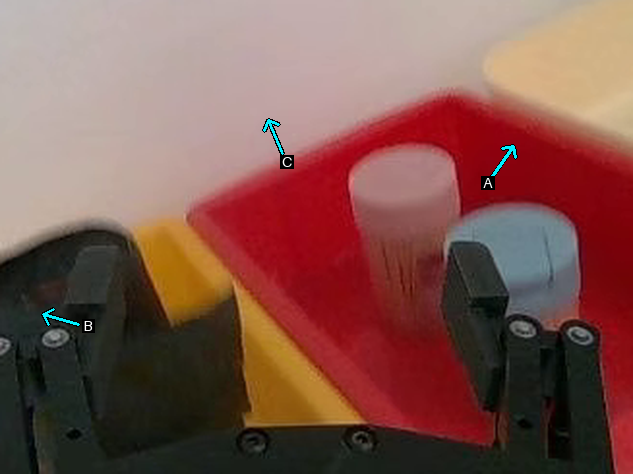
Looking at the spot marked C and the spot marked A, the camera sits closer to the spot marked A.
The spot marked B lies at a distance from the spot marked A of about 0.288 metres.
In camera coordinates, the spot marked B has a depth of 0.183 metres.
